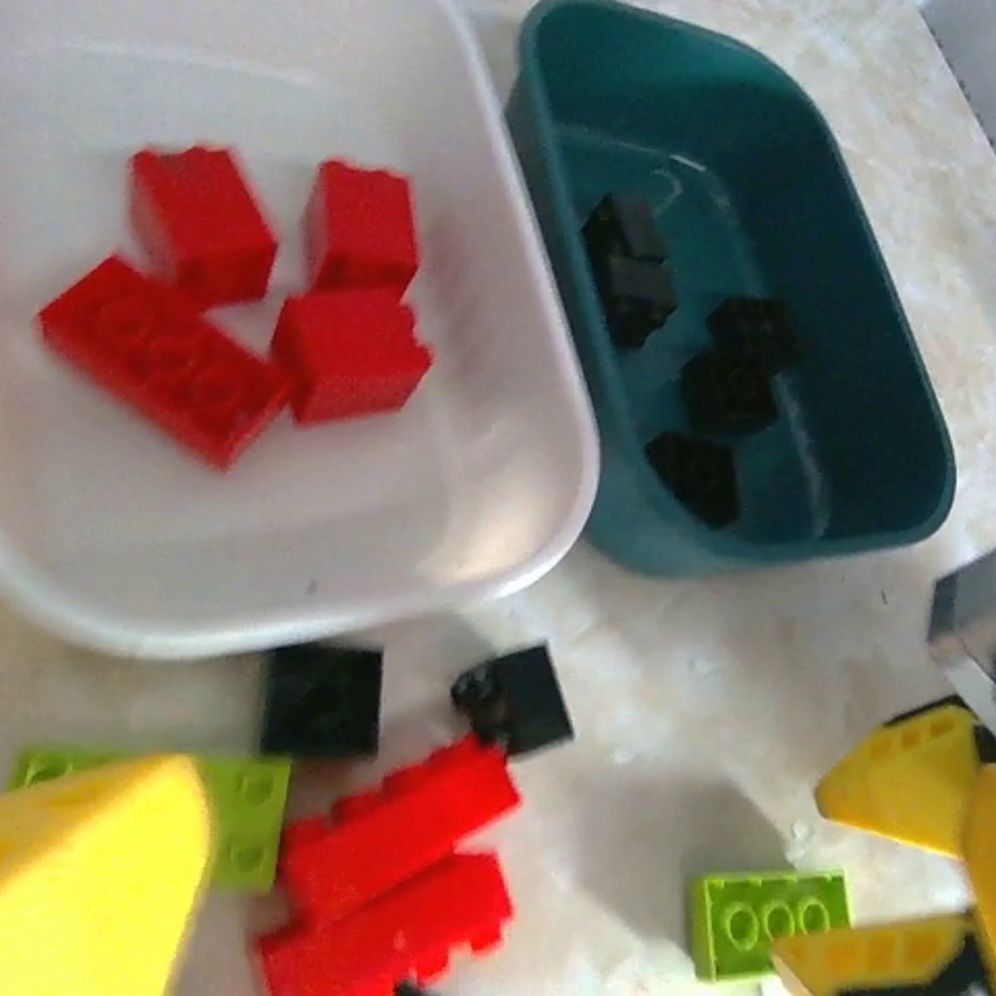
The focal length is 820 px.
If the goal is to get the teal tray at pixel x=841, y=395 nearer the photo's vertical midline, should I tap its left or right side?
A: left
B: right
B: right

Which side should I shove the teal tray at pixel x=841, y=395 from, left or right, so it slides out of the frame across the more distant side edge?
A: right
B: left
A: right

